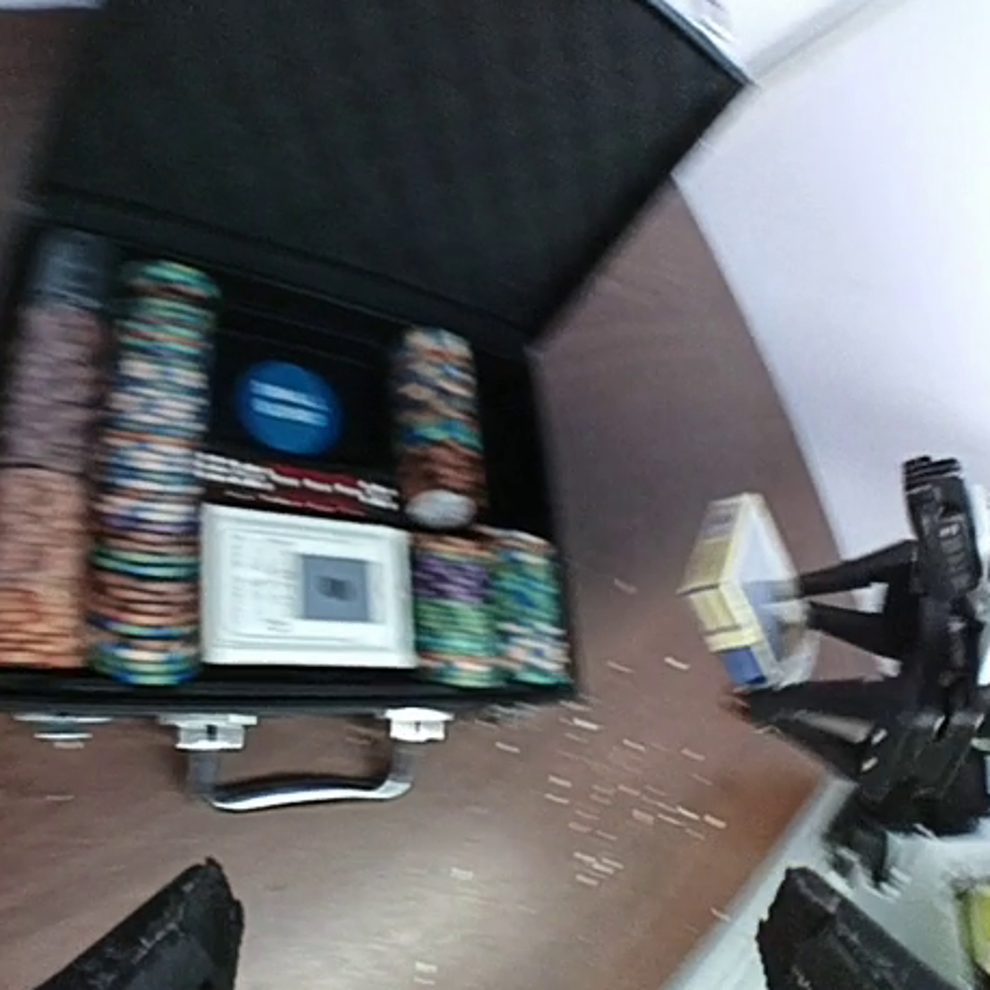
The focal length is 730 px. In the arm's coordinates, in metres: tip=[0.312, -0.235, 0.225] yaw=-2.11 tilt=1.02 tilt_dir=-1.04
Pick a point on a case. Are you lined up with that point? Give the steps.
Case: at (376, 167)
Where the gripper would land if lowered straight down: (160, 848)
Offset right in the picture ~ 0.019 m
Offset up in the picture ~ 0.294 m
Picture right, in the arm's axes = (cos(yaw), sin(yaw)) = (cos(-2.11), sin(-2.11)) = (-0.513, -0.858)
Picture up, in the arm's axes = (-sin(yaw), cos(yaw)) = (0.858, -0.513)
Move = offset right * picture right + offset up * picture up = 0.019 * (-0.513, -0.858) + 0.294 * (0.858, -0.513) = (0.243, -0.167) m
Goal = tip + move = (0.312, -0.235) + (0.243, -0.167) = (0.555, -0.402) m
Length of the move = sqrt(0.243**2 + (-0.167)**2) = 0.295 m
Lined up (within 0.02 m)? 0.295 >= 0.02, so no
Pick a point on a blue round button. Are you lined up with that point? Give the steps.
Blue round button: at (290, 408)
Where the gripper would land if lowered straight down: (160, 848)
Offset right in the picture ~ 0.029 m
Offset up in the picture ~ 0.205 m
Picture right, in the arm's axes = (cos(yaw), sin(yaw)) = (cos(-2.11), sin(-2.11)) = (-0.513, -0.858)
Picture up, in the arm's axes = (-sin(yaw), cos(yaw)) = (0.858, -0.513)
Move = offset right * picture right + offset up * picture up = 0.029 * (-0.513, -0.858) + 0.205 * (0.858, -0.513) = (0.161, -0.130) m
Goal = tip + move = (0.312, -0.235) + (0.161, -0.130) = (0.473, -0.365) m
Length of the move = sqrt(0.161**2 + (-0.130)**2) = 0.207 m
Lined up (within 0.02 m)? 0.207 >= 0.02, so no
